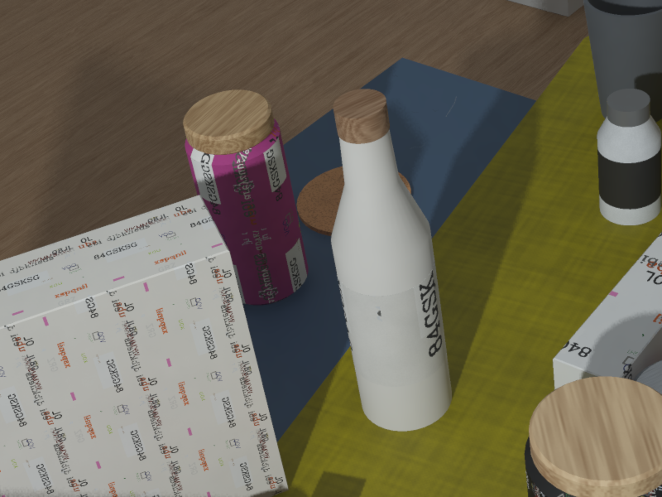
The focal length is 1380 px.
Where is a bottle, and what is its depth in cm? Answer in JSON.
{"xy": [629, 160], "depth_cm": 98.0}
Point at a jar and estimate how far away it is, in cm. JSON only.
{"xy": [247, 191], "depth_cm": 93.8}
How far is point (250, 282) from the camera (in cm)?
98.7
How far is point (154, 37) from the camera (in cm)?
291.3
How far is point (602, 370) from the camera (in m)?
0.844
